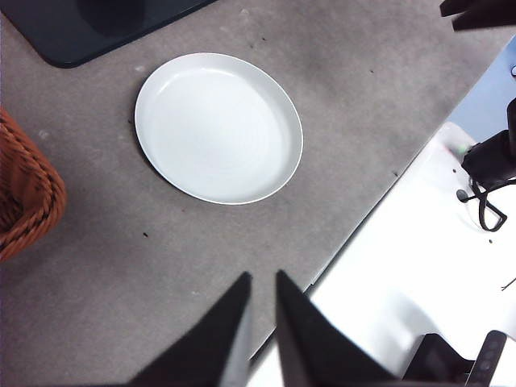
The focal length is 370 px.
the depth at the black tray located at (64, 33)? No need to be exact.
39 cm
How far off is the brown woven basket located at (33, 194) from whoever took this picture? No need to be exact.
29 cm
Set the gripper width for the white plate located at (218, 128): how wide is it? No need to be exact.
19 cm
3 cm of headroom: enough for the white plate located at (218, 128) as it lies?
Yes
